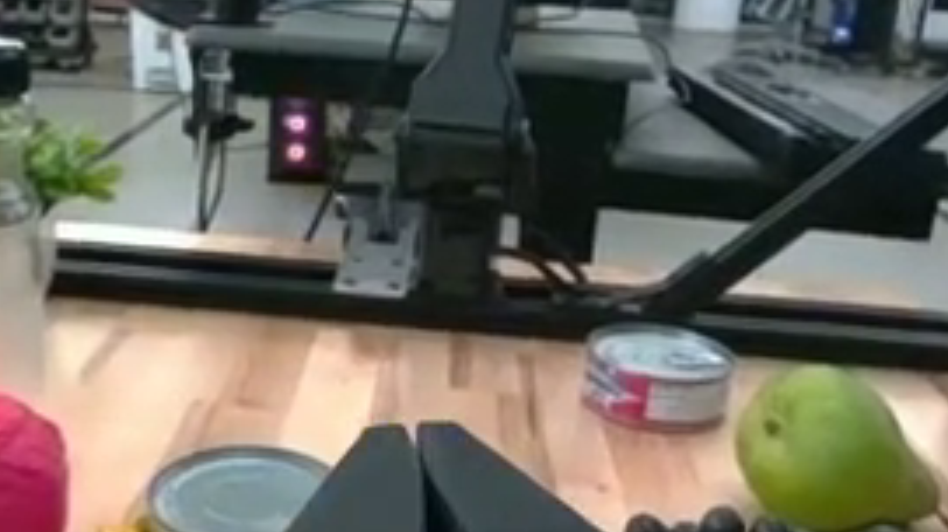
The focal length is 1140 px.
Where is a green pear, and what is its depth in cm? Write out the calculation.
Position in the image: (830, 446)
Edges: (736, 449), (914, 449)
Apparent size = 914 - 736 = 178 px
Physical size ≈ 7.9 cm
Depth = focal length · physical size / apparent size = 1140 · 7.9 / 178 = 50.6 cm
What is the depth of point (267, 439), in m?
0.605
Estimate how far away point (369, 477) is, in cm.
9.2
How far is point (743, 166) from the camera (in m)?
1.053
